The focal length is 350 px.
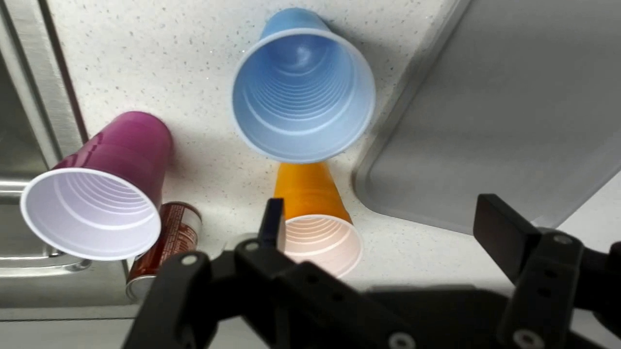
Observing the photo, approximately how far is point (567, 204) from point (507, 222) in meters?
0.43

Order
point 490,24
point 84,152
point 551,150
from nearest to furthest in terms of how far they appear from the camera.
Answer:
point 84,152 → point 490,24 → point 551,150

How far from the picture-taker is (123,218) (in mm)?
312

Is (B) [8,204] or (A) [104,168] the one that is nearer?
(A) [104,168]

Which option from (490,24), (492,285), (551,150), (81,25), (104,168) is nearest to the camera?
(104,168)

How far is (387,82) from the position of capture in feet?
1.14

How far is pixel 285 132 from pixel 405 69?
148mm

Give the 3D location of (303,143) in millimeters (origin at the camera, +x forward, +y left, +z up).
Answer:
(261, 7, 20)

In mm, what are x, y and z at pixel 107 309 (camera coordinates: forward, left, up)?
(522, 304, -206)

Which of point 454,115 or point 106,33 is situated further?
point 454,115

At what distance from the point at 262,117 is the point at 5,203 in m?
0.34

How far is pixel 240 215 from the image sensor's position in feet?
1.42

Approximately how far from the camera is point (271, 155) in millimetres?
244

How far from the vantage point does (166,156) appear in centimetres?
33.3

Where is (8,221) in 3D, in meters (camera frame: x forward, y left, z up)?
(0.410, 0.353, -0.059)

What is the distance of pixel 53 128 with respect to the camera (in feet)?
1.11

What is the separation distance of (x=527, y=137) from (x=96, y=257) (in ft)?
1.45

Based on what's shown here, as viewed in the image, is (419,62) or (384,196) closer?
(419,62)

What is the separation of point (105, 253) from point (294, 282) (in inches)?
10.25

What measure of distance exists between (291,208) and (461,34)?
21.8cm

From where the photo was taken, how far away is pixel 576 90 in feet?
1.21

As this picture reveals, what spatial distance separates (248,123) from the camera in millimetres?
240

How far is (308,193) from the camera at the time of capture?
310mm
